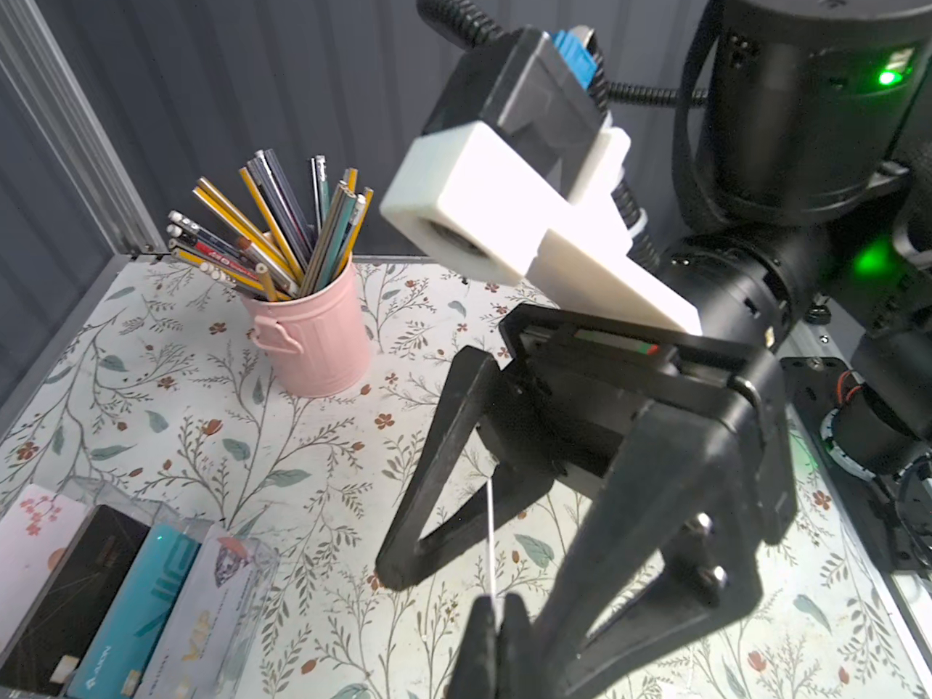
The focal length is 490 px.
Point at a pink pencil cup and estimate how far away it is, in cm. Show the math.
Location: (308, 332)
Edge pixels: (267, 354), (362, 320)
Size in the image = √((362 - 267)² + (354 - 320)²) = 101 px
Actual size ≈ 8.2 cm
Distance from the camera = focal length · actual size / size in the image = 490 · 8.2 / 101 = 39.8 cm
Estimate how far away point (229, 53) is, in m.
0.481
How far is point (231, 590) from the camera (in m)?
0.331
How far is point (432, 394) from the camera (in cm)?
46.4
